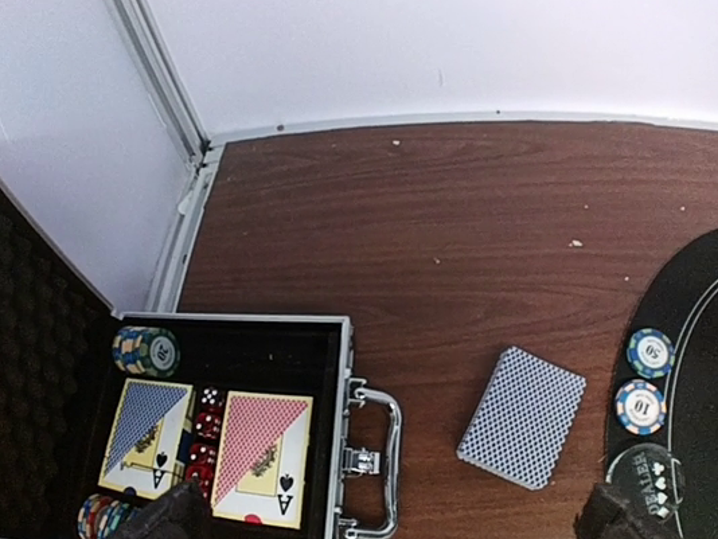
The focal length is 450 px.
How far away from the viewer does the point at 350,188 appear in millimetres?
441

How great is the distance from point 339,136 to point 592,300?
12.35 inches

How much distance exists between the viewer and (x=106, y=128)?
391 mm

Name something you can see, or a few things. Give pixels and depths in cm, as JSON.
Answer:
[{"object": "blue card", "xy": [145, 436], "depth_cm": 29.6}, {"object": "case", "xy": [346, 389], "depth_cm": 29.4}]

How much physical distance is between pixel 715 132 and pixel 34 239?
2.326ft

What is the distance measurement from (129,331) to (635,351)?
0.396 metres

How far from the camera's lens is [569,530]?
244mm

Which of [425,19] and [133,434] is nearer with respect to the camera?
[133,434]

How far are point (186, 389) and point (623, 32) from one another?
1.786ft

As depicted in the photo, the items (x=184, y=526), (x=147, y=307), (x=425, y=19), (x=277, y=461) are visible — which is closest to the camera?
(x=184, y=526)

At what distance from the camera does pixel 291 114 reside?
526 mm

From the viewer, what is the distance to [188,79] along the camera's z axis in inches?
19.02

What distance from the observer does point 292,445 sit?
0.283 metres

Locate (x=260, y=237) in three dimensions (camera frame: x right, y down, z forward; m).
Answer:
(-0.094, -0.031, 0.423)

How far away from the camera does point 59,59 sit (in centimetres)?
31.0

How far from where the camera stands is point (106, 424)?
30.1 cm

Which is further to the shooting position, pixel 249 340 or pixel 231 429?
pixel 249 340

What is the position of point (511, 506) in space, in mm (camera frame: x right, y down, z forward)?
(100, 158, 261)
